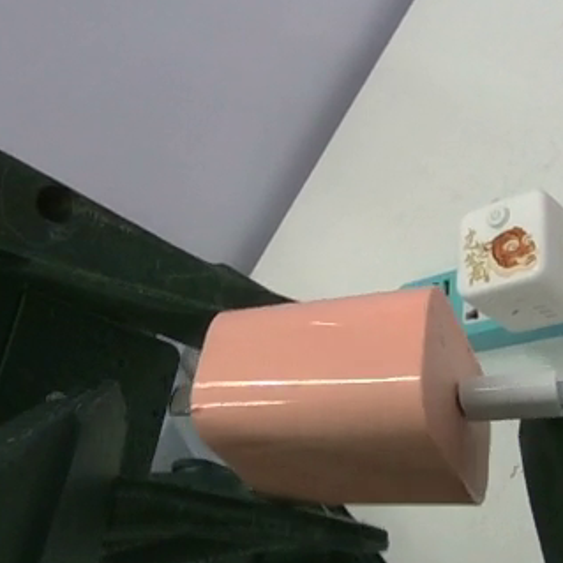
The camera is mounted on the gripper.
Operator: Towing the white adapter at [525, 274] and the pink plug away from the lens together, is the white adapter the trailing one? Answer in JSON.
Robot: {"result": "no"}
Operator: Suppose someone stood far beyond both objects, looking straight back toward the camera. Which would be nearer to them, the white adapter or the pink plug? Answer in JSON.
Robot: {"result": "the white adapter"}
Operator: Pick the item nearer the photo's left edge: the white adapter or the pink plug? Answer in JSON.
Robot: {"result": "the pink plug"}
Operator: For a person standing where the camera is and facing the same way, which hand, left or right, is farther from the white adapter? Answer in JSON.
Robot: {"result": "left"}
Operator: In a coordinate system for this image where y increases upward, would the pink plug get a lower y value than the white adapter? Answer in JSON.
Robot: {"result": "yes"}
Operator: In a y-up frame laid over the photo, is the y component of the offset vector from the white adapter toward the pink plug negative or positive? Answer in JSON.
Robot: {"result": "negative"}
